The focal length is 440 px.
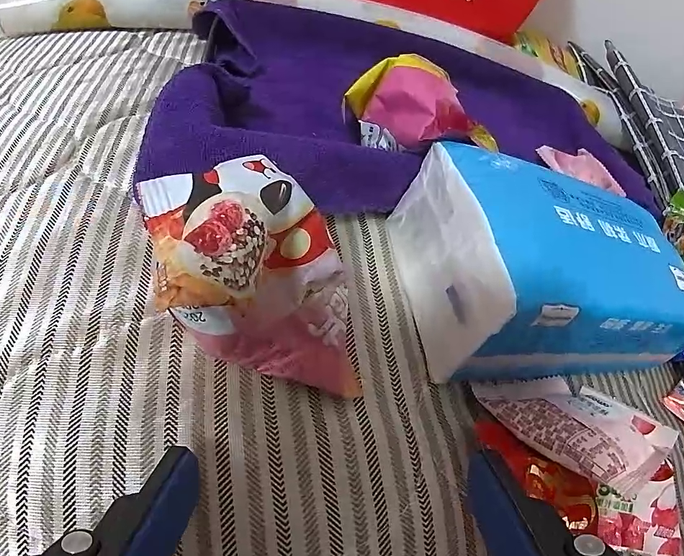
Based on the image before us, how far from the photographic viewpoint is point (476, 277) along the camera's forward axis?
14.4 centimetres

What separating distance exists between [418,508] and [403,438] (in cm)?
2.6

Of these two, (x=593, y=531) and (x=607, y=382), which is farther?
(x=607, y=382)

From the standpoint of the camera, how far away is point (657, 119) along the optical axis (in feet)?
1.224

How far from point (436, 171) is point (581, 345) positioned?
90mm

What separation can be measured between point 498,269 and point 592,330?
0.050 metres

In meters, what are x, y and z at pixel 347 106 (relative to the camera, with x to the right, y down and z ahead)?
(0.003, -0.088, 0.215)

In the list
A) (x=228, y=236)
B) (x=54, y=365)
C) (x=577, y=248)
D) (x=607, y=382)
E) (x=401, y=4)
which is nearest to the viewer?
(x=228, y=236)

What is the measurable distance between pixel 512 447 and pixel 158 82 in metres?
0.281

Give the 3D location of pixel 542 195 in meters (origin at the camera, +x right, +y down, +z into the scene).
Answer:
(0.079, -0.035, 0.162)

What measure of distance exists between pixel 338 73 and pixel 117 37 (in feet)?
0.586

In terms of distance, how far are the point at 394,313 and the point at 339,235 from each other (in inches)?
1.76

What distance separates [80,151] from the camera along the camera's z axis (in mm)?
193

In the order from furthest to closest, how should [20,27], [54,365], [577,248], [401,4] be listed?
[401,4] > [20,27] > [577,248] > [54,365]

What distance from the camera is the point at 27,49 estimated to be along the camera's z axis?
0.816 ft

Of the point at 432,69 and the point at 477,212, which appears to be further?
the point at 432,69

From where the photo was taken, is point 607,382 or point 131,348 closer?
point 131,348

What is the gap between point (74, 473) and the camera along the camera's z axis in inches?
4.15

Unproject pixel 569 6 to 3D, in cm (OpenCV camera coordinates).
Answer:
(30.1, -37.8, 45.8)

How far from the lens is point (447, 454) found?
14.5 centimetres

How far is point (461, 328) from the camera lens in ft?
0.490

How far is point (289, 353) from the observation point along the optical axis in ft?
0.460

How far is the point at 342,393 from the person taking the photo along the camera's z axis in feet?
0.478
